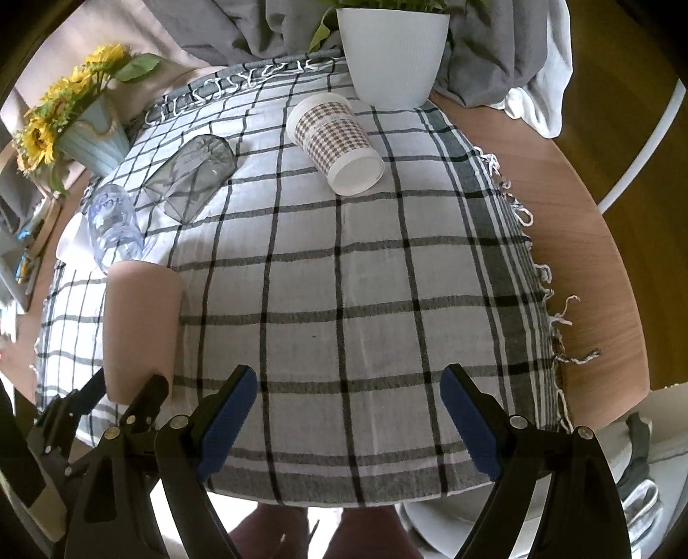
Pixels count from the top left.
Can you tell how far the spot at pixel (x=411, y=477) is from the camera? The camera is 5.8 inches from the spot at pixel (x=411, y=477).
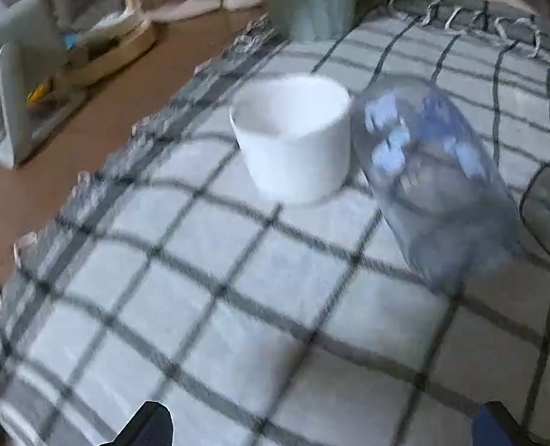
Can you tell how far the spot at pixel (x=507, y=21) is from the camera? The camera is 13.6 inches from the spot at pixel (x=507, y=21).
